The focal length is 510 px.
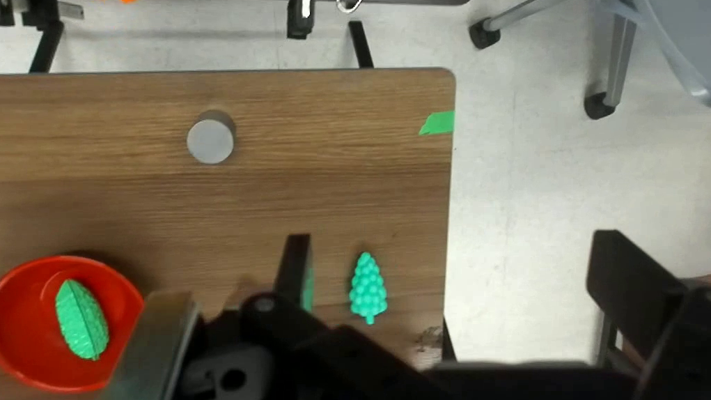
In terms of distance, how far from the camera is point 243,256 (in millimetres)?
587

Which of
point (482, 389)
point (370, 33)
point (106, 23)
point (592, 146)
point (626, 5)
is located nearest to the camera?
point (482, 389)

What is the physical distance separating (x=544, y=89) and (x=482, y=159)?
236 millimetres

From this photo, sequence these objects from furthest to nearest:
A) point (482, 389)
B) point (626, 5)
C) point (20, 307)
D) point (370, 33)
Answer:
point (370, 33) → point (626, 5) → point (20, 307) → point (482, 389)

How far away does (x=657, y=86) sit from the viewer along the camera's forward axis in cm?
135.8

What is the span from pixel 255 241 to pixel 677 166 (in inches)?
53.09

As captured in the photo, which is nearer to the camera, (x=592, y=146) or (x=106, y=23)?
(x=106, y=23)

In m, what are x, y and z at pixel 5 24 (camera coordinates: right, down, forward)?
(-0.309, -0.155, 0.455)

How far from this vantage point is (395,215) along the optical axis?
1.975 feet

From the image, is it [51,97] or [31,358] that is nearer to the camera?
[51,97]

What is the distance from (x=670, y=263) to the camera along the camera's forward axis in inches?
60.83

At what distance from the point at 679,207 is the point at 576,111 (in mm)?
466

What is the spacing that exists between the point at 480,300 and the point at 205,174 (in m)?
1.111

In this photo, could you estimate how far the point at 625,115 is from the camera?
1369 millimetres

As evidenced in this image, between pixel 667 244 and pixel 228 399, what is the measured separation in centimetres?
170.7

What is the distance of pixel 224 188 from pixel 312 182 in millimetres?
96

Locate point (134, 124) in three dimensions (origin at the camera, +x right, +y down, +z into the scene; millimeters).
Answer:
(-226, -77, 526)

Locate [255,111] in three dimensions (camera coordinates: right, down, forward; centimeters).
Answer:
(-10.6, -9.3, 54.2)

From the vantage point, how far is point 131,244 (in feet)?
1.844

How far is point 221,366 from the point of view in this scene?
110 mm

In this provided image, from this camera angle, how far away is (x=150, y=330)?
104 mm

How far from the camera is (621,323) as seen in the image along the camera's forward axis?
14.1 centimetres

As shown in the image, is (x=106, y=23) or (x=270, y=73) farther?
(x=106, y=23)
